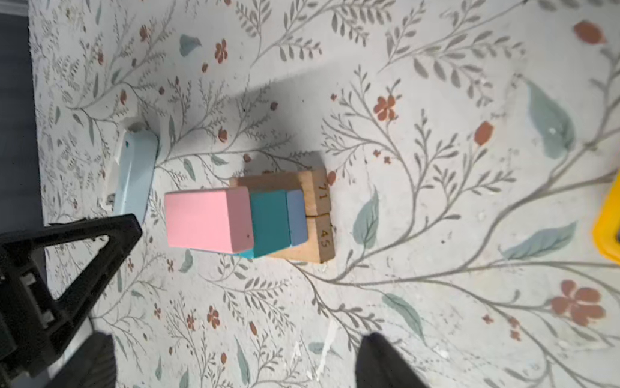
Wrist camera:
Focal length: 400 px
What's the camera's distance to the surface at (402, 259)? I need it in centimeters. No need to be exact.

Its depth is about 23 centimeters.

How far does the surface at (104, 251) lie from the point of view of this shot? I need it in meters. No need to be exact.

About 0.24 meters.

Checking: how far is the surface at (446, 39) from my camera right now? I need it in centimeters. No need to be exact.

Roughly 19 centimeters.

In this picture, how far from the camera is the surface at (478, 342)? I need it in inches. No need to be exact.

Maybe 8 inches.

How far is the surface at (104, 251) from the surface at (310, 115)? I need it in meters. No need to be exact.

Approximately 0.15 meters.

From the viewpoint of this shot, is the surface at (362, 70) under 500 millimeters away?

yes

